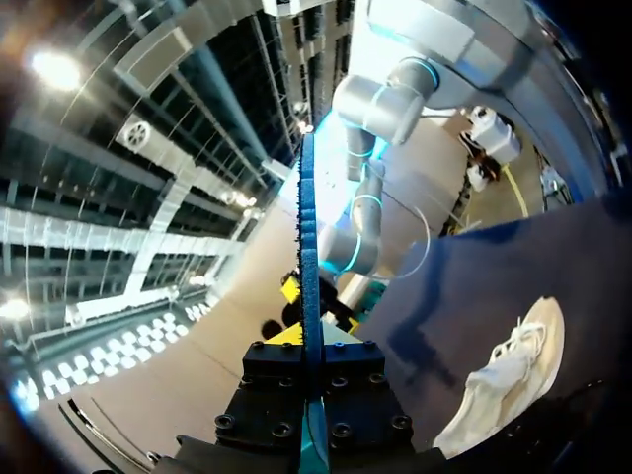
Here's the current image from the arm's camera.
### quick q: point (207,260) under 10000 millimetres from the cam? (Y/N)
Y

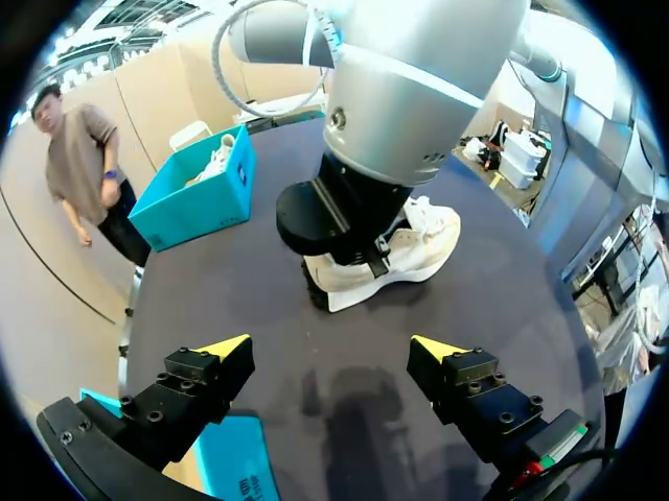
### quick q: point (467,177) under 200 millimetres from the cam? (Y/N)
N

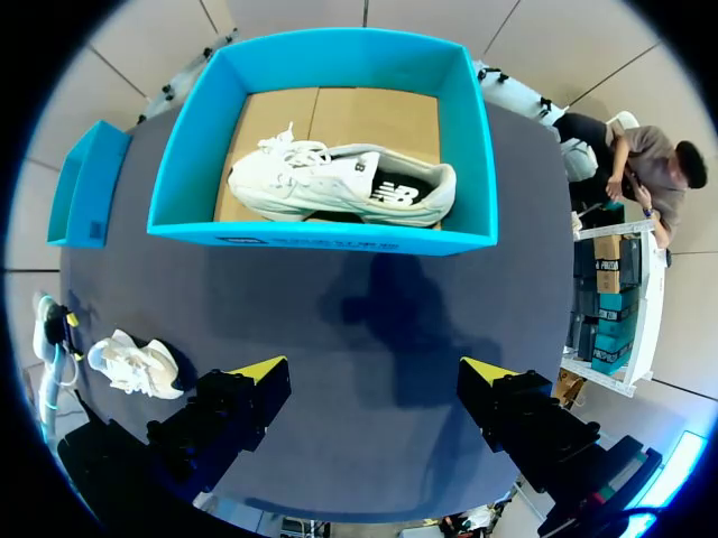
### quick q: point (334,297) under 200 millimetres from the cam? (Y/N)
N

